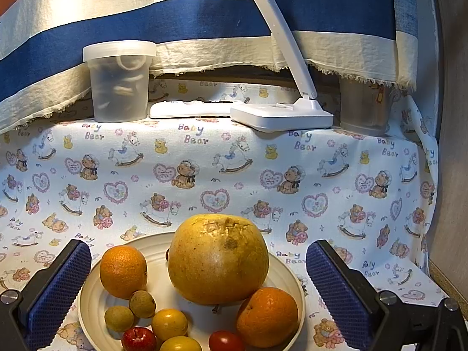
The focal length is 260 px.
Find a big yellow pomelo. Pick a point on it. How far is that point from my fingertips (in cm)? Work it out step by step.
Where the fingertips would meet: pixel (201, 238), depth ~ 12.9 cm
Big yellow pomelo: pixel (219, 260), depth ~ 17.6 cm
Forward = object depth - fingertip depth = 17.6 - 12.9 = 4.7 cm
Right of the fingertips ~ 1.3 cm
Down from the fingertips ~ 3.0 cm
Distance = sqrt(forward**2 + right**2 + down**2) = sqrt(4.7**2 + 1.3**2 + 3.0**2) = 5.7 cm
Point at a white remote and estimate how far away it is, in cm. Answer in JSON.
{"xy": [167, 109], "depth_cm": 34.9}
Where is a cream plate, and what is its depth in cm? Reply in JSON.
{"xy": [94, 299], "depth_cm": 19.5}
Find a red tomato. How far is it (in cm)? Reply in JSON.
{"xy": [225, 346], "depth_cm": 15.0}
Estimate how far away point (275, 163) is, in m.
0.302
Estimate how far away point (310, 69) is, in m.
0.330
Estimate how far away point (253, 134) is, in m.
0.297
